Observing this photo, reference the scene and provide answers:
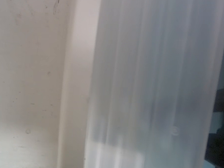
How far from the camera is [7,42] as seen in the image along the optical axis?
107 millimetres

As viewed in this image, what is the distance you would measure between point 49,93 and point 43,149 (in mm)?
43

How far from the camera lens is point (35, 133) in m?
0.12

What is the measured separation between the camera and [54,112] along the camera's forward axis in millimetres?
126

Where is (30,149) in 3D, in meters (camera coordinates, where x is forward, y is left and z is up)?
(0.119, 0.064, -0.049)

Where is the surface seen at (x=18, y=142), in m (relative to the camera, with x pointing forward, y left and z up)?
(0.114, 0.072, -0.043)

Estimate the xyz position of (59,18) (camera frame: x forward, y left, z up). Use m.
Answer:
(0.124, 0.041, 0.047)

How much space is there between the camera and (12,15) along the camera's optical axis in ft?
0.35

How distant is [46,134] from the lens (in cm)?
12.4

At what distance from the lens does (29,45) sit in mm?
115

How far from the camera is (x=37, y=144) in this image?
0.397 ft

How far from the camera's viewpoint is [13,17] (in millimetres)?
108

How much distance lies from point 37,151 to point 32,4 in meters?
0.11

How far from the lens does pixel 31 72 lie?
4.58 inches
